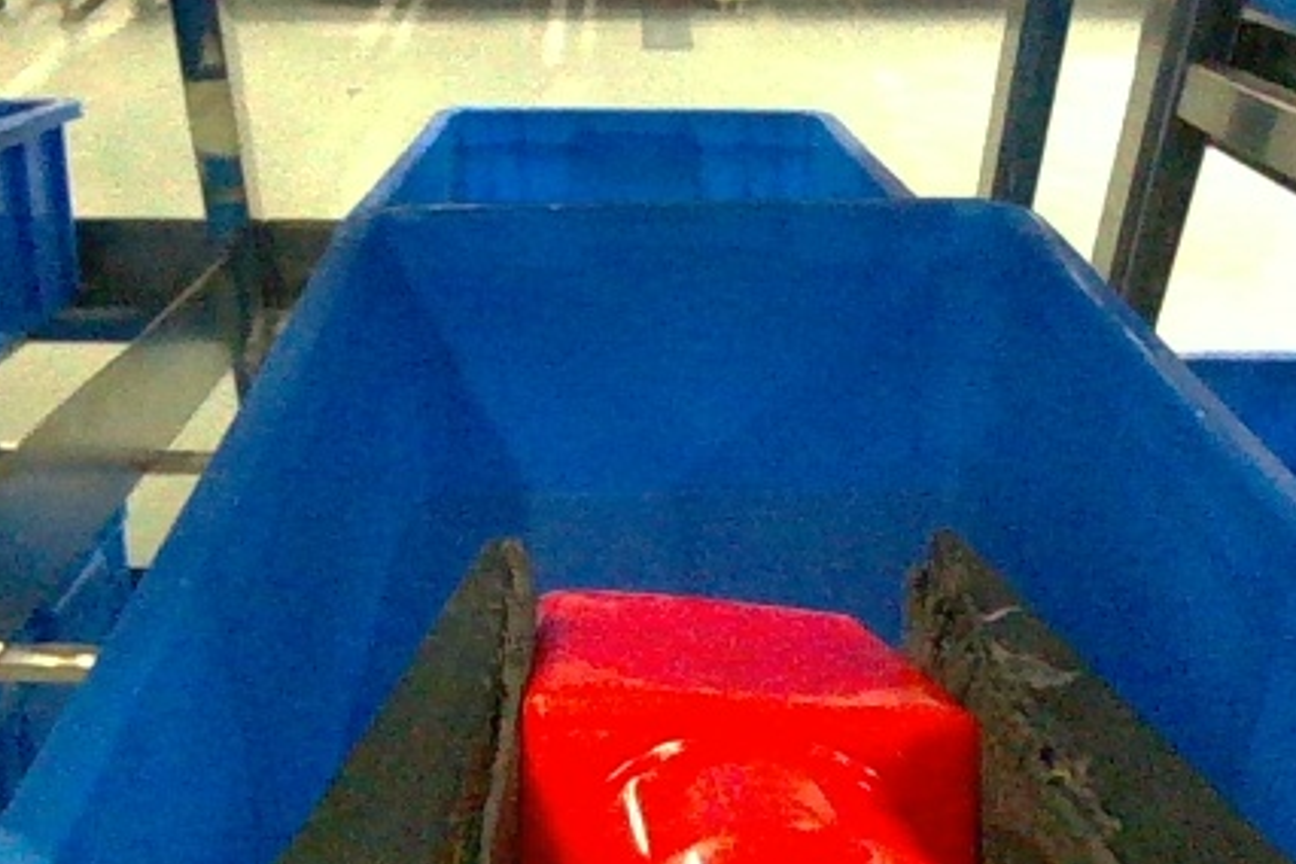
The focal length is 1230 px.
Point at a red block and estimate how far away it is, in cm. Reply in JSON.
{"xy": [746, 813], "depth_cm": 7.3}
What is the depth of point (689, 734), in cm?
7.8
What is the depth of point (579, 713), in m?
0.079
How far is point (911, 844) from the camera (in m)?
0.073
